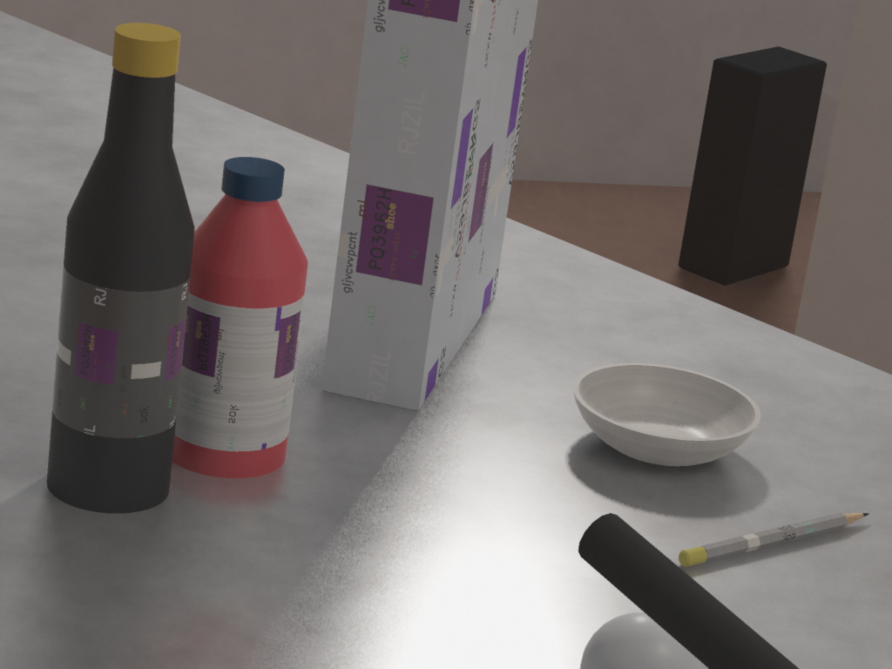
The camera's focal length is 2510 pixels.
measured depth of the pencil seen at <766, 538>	126 cm
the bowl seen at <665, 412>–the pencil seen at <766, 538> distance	15 cm
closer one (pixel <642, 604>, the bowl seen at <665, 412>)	pixel <642, 604>
